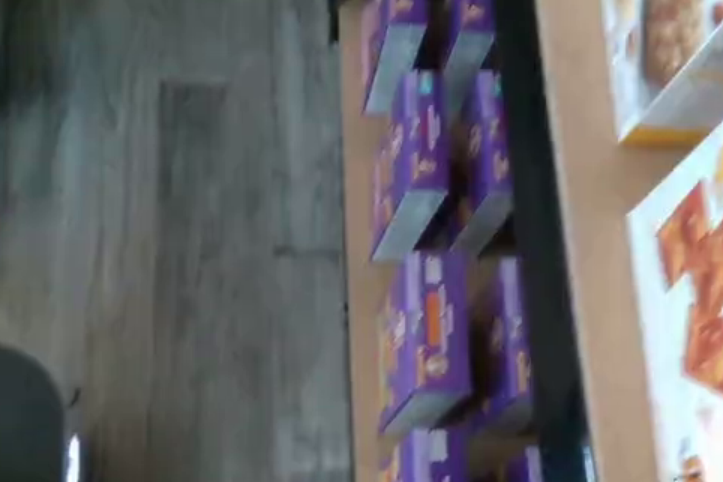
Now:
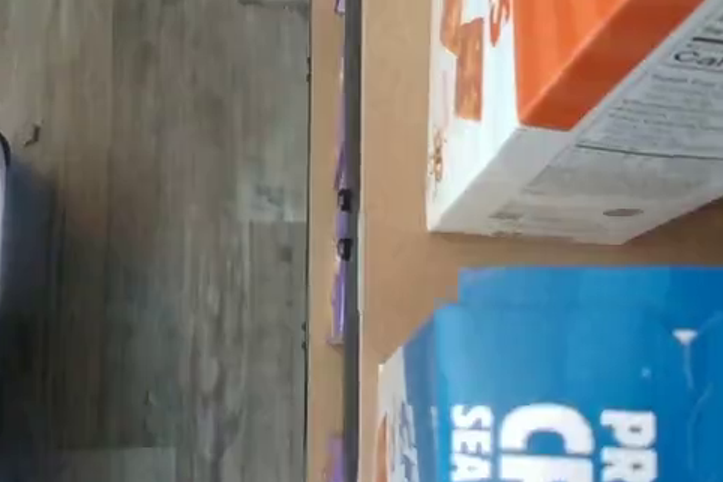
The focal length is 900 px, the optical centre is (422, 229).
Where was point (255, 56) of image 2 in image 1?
[290, 305]
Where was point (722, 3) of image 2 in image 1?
out of view
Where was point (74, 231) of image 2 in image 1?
out of view
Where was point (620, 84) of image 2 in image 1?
out of view
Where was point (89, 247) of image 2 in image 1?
out of view
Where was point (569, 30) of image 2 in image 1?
out of view
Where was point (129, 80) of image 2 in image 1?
[169, 335]
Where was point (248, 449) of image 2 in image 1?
out of view
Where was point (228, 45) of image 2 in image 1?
[264, 296]
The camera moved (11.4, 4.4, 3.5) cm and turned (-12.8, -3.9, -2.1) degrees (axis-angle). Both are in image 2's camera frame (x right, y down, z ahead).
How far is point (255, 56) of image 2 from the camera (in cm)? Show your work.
Same point in image 1: (290, 305)
Lens distortion: small
Corrected for the turn = (290, 305) rotated by (12.8, 3.9, 2.1) degrees = (353, 99)
Shift in x = 353 - 255 = 98 px
Pixels from centre = 353 - 422 = -69 px
Depth = (focal length * move right - pixels from centre * move ahead) / shift = (900 * 11.4 - (-69) * 3.5) / 98 = (10260 - (-241.5)) / 98 = 10501.5 / 98 = 107.2 cm
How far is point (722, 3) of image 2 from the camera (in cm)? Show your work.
Same point in image 1: out of view, so can't triangulate
Depth by eye ≈ 13.4 cm
